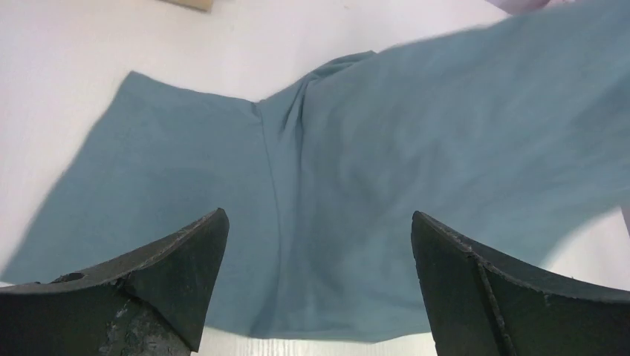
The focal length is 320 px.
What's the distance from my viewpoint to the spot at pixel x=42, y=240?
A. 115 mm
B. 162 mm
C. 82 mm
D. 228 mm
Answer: D.
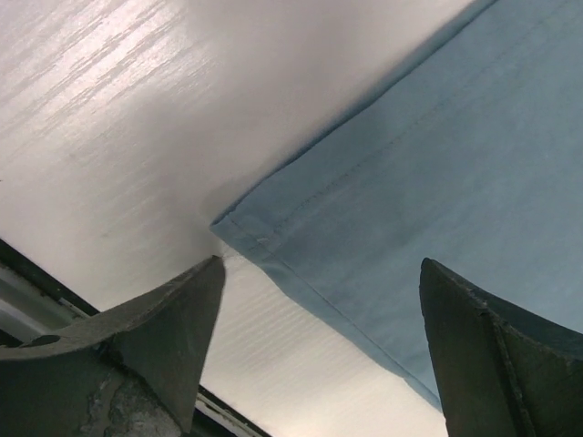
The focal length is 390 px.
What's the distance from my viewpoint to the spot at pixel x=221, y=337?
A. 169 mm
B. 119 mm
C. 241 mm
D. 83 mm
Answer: A.
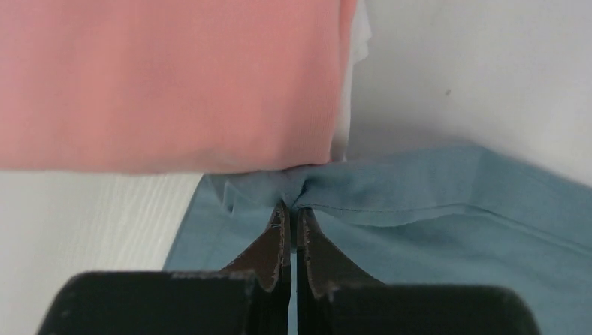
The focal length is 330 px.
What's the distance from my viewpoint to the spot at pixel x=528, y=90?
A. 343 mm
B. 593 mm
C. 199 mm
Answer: C.
